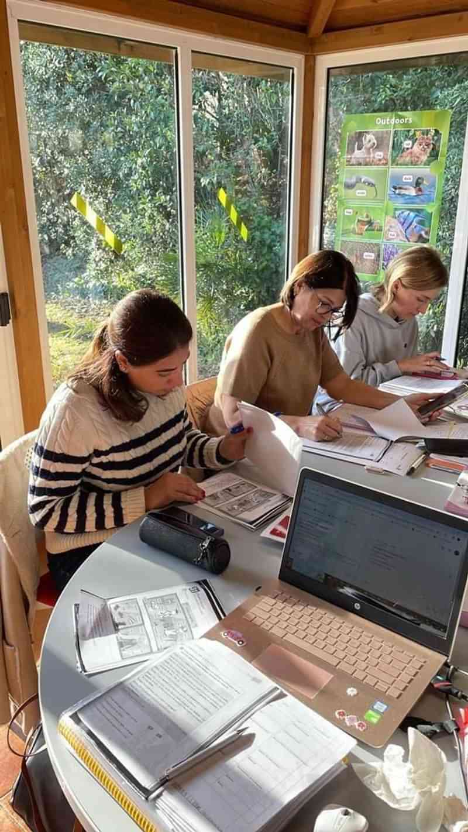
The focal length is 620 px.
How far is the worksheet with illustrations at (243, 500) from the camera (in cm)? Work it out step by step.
Edges: (202, 482), (278, 514)
Physical span across the view ≈ 18.8 cm
Span in the image = √((278 - 202)² + (514 - 482)²) = 82 px
Distance = focal length · physical span / span in the image = 620 · 18.8 / 82 = 142.1 cm
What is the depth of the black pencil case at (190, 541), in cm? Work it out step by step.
Edges: (141, 521), (230, 561)
Physical span across the view ≈ 18.1 cm
Span in the image = √((230 - 141)² + (561 - 521)²) = 98 px
Distance = focal length · physical span / span in the image = 620 · 18.1 / 98 = 114.5 cm
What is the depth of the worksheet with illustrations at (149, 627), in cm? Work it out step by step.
Edges: (75, 627), (225, 615)
Physical span across the view ≈ 24.0 cm
Span in the image = √((225 - 75)² + (627 - 615)²) = 150 px
Distance = focal length · physical span / span in the image = 620 · 24.0 / 150 = 99.2 cm
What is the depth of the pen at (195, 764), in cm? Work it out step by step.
Edges: (146, 798), (247, 727)
Physical span across the view ≈ 14.3 cm
Span in the image = √((247 - 146)² + (798 - 727)²) = 123 px
Distance = focal length · physical span / span in the image = 620 · 14.3 / 123 = 72.1 cm
